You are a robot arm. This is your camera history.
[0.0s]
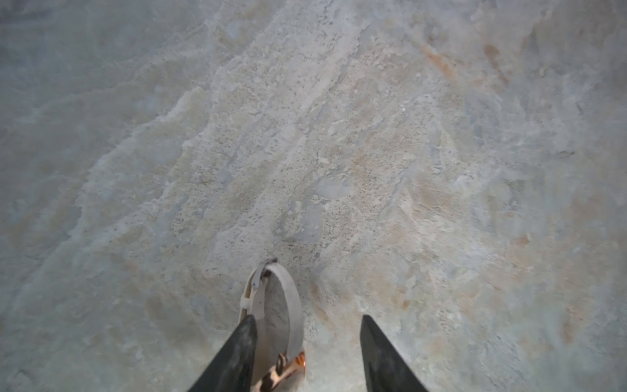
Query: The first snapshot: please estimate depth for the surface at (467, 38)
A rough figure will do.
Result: The depth of the surface at (467, 38) is 147mm.
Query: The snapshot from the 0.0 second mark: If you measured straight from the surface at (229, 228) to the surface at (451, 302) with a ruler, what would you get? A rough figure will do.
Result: Measured point to point, the surface at (229, 228) and the surface at (451, 302) are 136mm apart.
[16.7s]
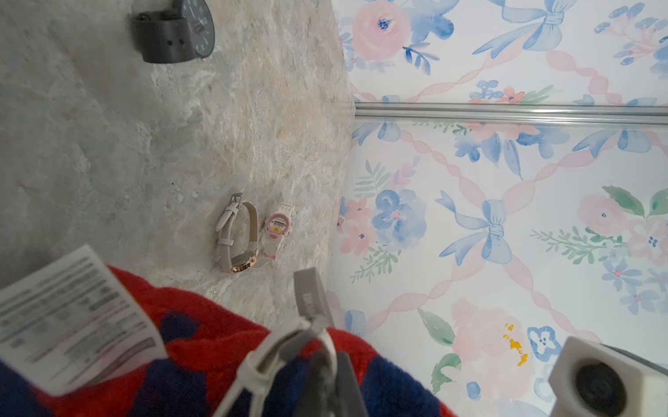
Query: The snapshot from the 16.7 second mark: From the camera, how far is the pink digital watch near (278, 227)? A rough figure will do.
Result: The distance between the camera and the pink digital watch near (278, 227) comes out to 353mm.
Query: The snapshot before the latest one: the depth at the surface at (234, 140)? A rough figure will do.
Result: The distance between the lens and the surface at (234, 140) is 121mm.
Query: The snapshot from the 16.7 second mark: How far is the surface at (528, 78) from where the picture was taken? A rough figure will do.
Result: The depth of the surface at (528, 78) is 636mm.
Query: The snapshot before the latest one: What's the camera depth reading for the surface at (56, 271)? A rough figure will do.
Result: The surface at (56, 271) sits 104mm from the camera.
